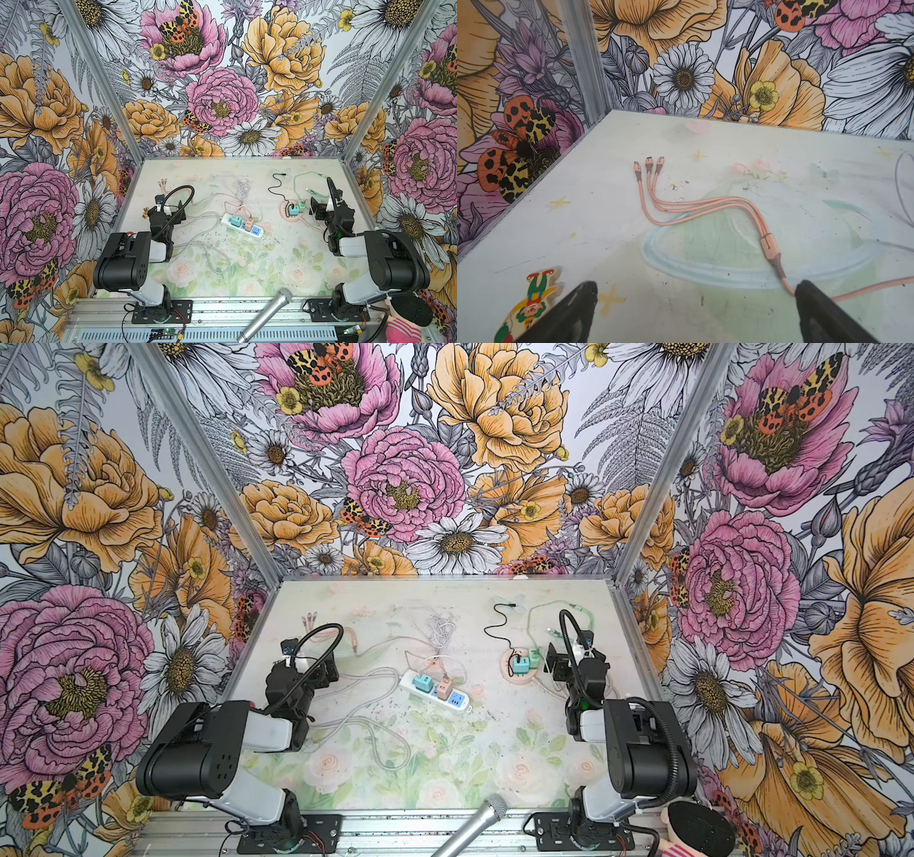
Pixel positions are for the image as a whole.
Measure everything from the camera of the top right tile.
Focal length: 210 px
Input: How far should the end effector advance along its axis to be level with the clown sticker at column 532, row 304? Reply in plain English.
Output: The remaining forward travel before the fingers are even with the clown sticker at column 532, row 304 is 4.4 centimeters.
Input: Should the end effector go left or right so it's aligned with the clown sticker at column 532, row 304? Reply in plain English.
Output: Relative to the end effector, the clown sticker at column 532, row 304 falls on the left.
